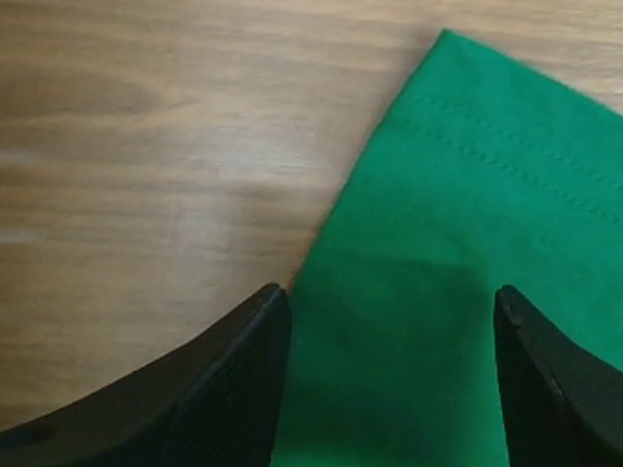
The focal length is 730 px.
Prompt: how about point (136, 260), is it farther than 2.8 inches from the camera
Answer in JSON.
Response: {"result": true}

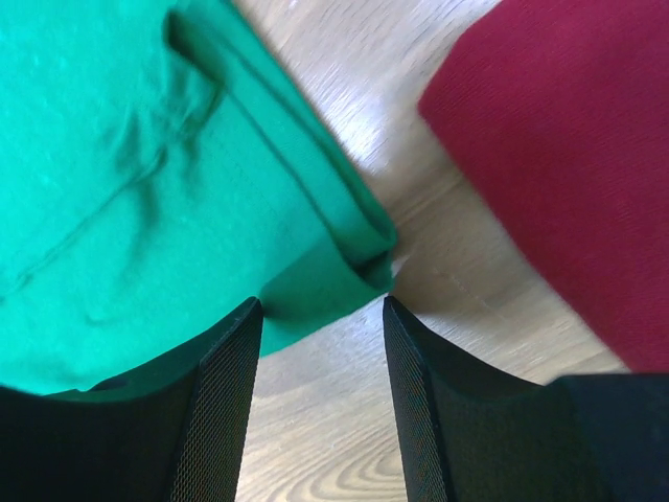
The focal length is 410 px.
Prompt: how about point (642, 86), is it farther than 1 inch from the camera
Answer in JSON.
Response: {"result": true}

